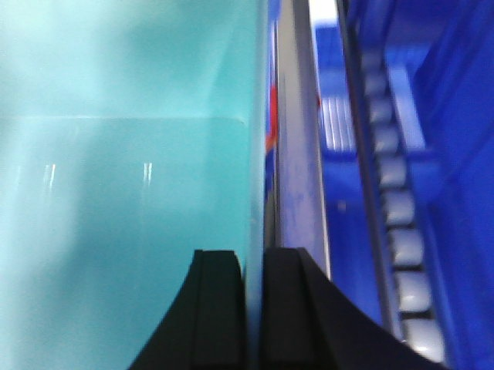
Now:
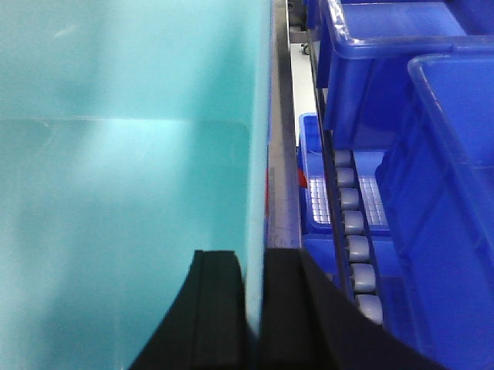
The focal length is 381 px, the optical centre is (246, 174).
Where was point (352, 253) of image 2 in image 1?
[383, 179]
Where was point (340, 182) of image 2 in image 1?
[367, 94]
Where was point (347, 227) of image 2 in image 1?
[377, 148]
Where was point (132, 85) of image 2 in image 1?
out of view
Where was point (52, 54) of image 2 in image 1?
out of view
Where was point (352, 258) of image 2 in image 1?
[383, 186]
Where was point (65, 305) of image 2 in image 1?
out of view
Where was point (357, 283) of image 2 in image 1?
[390, 216]
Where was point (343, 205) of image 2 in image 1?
[371, 121]
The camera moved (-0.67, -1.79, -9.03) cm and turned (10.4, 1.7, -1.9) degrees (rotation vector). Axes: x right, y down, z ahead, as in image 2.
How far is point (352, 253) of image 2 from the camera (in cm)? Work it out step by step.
In image 1: (383, 179)
Lens distortion: small
Without the rotation = (383, 179) rotated by (-10.4, -1.7, 1.9) degrees = (372, 253)
Parallax in x = 372 - 352 = 20 px
Pixels from centre = 372 - 246 = 126 px
Depth = (focal length * move right - pixels from centre * move ahead) / parallax = (381 * (-0.67) - 126 * (-9.03)) / 20 = (-255.27 - (-1137.78)) / 20 = 882.51 / 20 = 44.1 cm
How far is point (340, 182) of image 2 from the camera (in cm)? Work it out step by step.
In image 1: (367, 94)
Lens distortion: small
Without the rotation = (367, 94) rotated by (-10.4, -1.7, 1.9) degrees = (354, 168)
Parallax in x = 354 - 340 = 14 px
Pixels from centre = 354 - 246 = 108 px
Depth = (focal length * move right - pixels from centre * move ahead) / parallax = (381 * (-0.67) - 108 * (-9.03)) / 14 = (-255.27 - (-975.24)) / 14 = 719.97 / 14 = 51.4 cm
